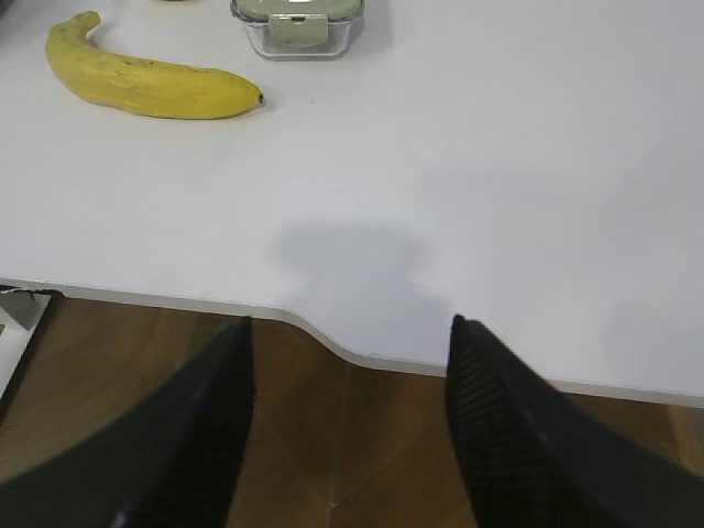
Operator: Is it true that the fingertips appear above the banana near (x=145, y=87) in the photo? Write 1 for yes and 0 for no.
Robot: 0
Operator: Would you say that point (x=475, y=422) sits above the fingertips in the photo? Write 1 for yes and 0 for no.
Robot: 0
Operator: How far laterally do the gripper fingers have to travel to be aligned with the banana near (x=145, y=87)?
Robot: left: 147 mm
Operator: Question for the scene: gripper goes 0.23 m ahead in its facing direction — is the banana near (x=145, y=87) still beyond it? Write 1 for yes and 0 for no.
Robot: 1
